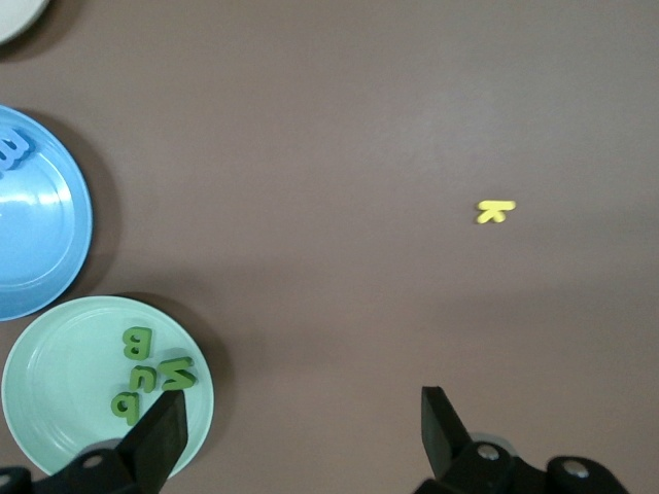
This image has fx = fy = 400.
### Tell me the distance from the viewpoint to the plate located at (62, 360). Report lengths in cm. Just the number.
39.1

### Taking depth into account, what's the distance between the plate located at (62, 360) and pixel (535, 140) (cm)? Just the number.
51.4

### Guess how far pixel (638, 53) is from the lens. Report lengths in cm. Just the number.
37.9

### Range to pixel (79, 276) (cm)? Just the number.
38.8

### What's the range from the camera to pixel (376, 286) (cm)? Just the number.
39.8

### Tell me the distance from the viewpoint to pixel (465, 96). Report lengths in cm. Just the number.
37.9

